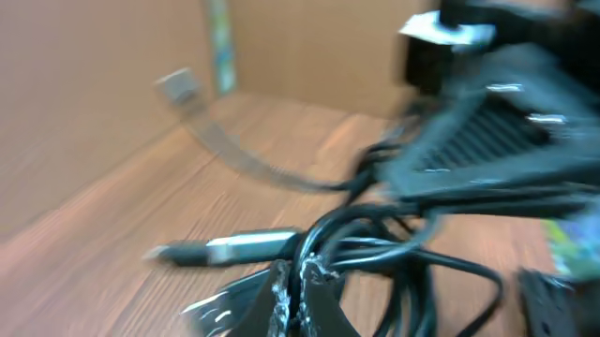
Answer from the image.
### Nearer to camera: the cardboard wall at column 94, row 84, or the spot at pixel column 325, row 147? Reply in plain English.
It's the cardboard wall at column 94, row 84.

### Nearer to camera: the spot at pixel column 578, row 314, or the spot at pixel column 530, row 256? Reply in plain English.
It's the spot at pixel column 578, row 314.

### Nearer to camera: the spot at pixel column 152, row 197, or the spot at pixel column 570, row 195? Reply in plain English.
It's the spot at pixel column 570, row 195.

